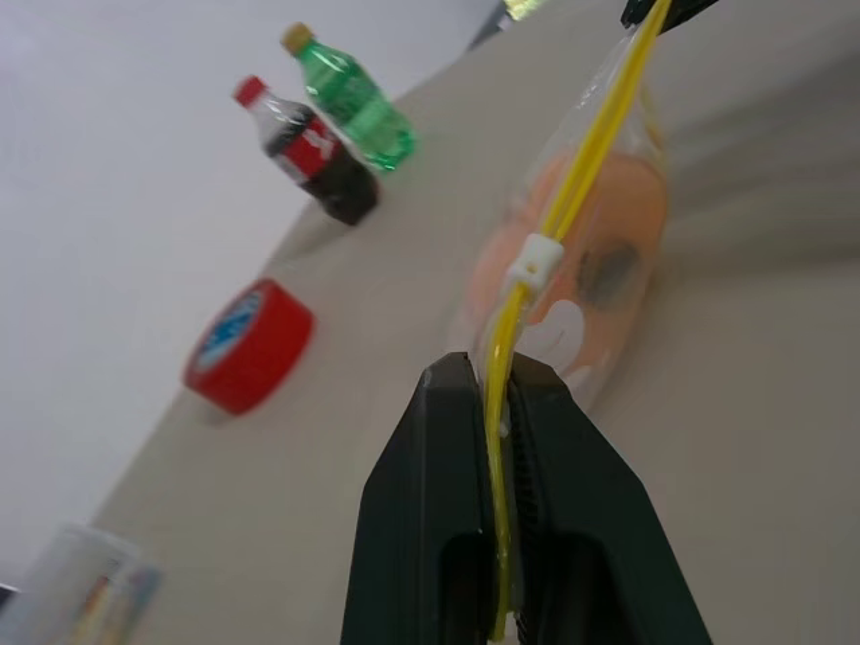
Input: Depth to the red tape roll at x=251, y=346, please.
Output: Depth: 38.5 centimetres.
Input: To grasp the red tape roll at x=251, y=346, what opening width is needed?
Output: Maybe 9.7 centimetres.
